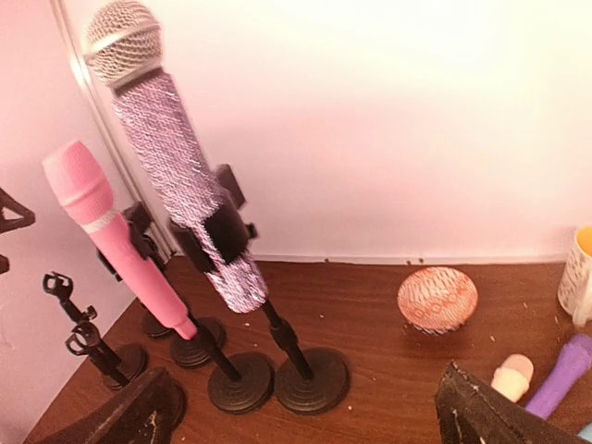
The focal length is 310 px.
<question>Okay, how far behind pixel (x=433, y=179) does pixel (x=93, y=149) sit? Give it in millimetres. No need to be exact.</question>
<answer>173 millimetres</answer>
<question>How far from the camera would you say pixel (x=52, y=324) is? Give it in millimetres. No need to be exact.</question>
<answer>539 millimetres</answer>
<question>Between pixel (x=518, y=48) and pixel (x=159, y=132), which is further from where the shot was taken?</question>
<answer>pixel (x=518, y=48)</answer>
<question>If I'm looking through this camera, how far away is pixel (x=527, y=42)? Give it in millimetres. No need to be exact.</question>
<answer>305 millimetres</answer>
